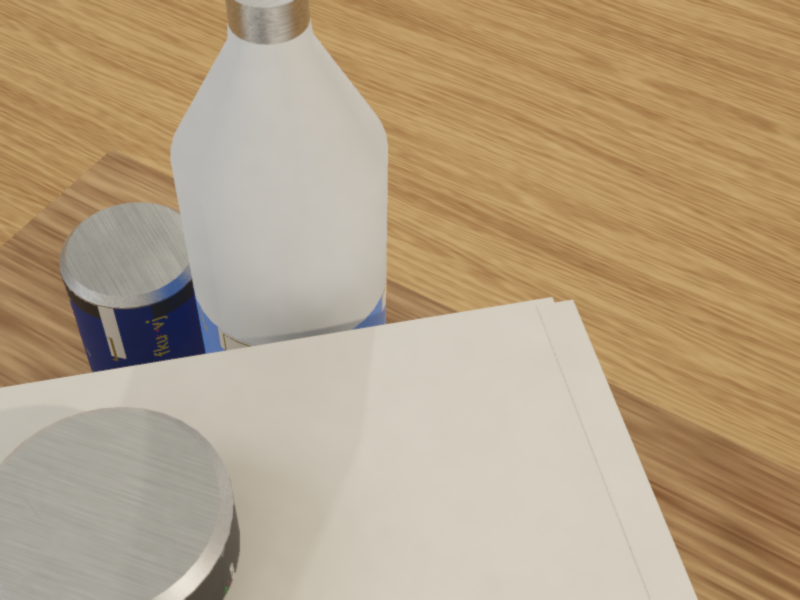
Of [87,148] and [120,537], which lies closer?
[120,537]

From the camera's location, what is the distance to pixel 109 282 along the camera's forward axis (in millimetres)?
582

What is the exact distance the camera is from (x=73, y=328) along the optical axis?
0.703 meters

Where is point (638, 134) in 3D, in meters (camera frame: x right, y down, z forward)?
(0.357, -0.248, 1.729)

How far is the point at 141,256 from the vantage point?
594 mm

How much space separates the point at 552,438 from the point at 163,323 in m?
0.240

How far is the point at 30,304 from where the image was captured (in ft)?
2.342

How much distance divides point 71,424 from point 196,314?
0.214m

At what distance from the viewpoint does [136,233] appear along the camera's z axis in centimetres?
60.4

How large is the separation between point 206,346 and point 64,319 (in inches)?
7.95

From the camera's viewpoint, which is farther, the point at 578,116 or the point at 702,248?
the point at 578,116

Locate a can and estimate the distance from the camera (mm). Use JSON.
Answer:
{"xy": [132, 286], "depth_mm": 581}

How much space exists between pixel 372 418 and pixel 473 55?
57.81 inches

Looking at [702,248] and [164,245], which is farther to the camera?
[702,248]

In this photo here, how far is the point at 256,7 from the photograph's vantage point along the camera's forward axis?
1.311 feet

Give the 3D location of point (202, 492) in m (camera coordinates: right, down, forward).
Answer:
(-0.065, 0.064, 0.383)

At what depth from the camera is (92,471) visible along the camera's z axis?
38.8 cm

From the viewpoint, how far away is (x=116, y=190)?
77.9cm
